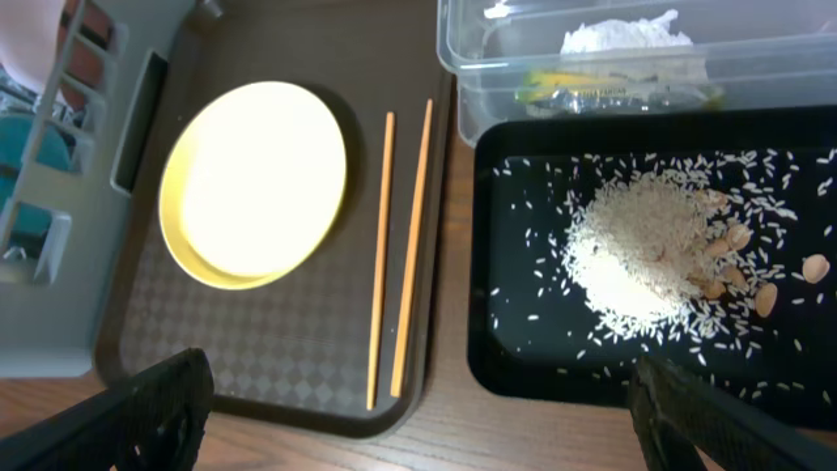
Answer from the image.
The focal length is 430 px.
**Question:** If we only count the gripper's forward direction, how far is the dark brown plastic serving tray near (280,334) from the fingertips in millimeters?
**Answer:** 207 mm

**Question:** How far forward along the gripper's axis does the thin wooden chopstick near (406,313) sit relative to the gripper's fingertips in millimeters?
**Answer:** 193 mm

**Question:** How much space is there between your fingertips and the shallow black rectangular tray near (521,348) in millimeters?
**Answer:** 221 mm

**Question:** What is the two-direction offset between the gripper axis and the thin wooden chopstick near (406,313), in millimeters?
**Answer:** left by 8 mm, down by 115 mm

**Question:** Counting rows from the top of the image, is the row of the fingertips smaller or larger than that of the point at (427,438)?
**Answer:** smaller

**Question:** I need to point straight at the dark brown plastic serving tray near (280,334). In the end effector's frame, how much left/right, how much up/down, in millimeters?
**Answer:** left by 111 mm, down by 147 mm

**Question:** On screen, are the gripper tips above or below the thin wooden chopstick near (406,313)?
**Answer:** below

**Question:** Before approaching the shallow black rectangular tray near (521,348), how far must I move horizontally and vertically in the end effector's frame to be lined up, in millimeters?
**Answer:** right by 74 mm, down by 126 mm

